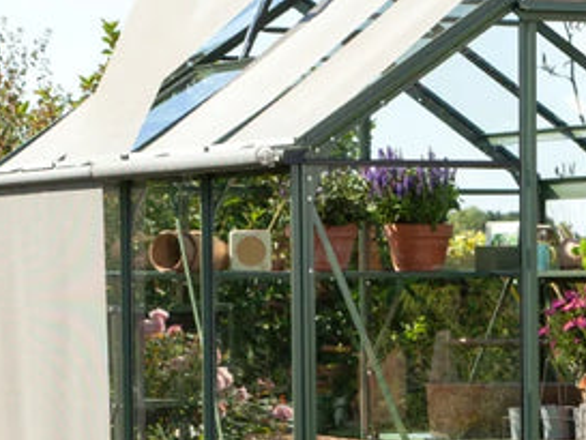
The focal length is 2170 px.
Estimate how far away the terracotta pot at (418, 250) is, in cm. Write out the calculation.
Edge pixels: (384, 232), (453, 232)
Actual size: about 24.4 cm
Size in the image = 453 - 384 = 69 px
Depth = focal length * actual size / size in the image = 2170 * 24.4 / 69 = 767.4 cm
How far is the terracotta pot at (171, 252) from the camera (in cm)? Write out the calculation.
Edge pixels: (147, 251), (198, 251)
Actual size: about 18.8 cm
Size in the image = 198 - 147 = 51 px
Depth = focal length * actual size / size in the image = 2170 * 18.8 / 51 = 799.9 cm
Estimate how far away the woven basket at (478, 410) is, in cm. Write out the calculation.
Edge pixels: (425, 402), (519, 402)
Actual size: about 33.5 cm
Size in the image = 519 - 425 = 94 px
Depth = focal length * actual size / size in the image = 2170 * 33.5 / 94 = 773.4 cm
